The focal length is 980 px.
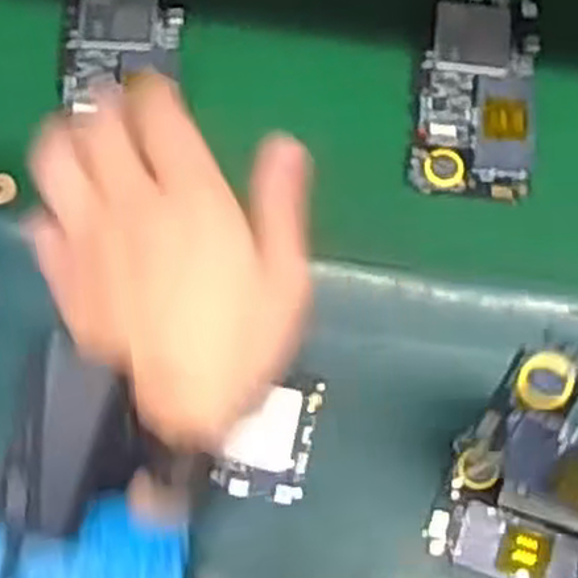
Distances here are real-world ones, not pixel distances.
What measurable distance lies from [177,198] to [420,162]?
193 mm

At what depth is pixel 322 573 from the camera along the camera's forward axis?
47.1 cm

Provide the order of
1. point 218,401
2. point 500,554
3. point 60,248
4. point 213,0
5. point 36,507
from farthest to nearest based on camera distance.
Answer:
point 213,0, point 500,554, point 60,248, point 218,401, point 36,507

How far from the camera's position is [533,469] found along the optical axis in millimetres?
399

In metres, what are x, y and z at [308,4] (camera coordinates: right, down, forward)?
(0.012, -0.187, 0.665)

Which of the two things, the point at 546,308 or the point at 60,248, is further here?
the point at 546,308

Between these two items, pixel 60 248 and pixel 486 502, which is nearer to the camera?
pixel 60 248

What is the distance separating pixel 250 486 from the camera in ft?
1.560

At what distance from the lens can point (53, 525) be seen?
12.45 inches

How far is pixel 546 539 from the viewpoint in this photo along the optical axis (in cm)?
47.2

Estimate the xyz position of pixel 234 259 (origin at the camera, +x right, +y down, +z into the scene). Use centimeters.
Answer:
(-2.1, -1.1, 37.9)

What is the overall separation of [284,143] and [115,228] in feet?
0.275

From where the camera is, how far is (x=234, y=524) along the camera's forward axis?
0.476 m

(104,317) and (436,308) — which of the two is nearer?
(104,317)

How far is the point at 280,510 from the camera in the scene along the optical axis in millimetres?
477

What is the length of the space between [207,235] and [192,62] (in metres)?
0.217

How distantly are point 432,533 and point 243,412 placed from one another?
109mm

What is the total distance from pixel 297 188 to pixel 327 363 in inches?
4.40

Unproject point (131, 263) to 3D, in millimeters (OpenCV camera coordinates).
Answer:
(-62, -10, 382)

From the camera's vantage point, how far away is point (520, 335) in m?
0.495

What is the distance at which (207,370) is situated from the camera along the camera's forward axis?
364 mm

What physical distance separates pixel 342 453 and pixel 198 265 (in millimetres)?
155

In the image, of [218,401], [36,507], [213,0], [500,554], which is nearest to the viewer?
[36,507]
